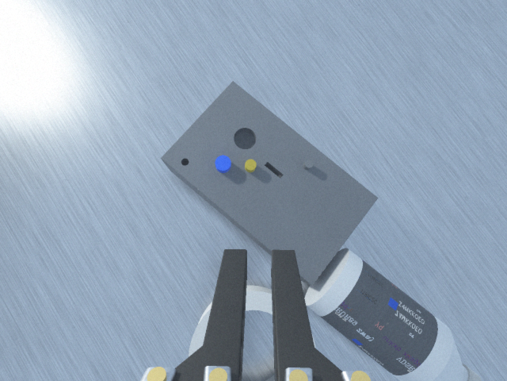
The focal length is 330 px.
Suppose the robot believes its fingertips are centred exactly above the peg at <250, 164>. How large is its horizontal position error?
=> 8.0 cm
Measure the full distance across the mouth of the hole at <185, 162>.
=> 0.7 cm
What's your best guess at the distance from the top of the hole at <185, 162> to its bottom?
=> 1.2 cm
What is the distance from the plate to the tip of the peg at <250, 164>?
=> 0.9 cm
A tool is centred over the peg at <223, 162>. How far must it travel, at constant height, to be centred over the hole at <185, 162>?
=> 3.5 cm
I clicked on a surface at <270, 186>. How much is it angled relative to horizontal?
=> 0°
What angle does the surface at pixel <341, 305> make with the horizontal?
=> 29°
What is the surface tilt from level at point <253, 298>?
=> 0°
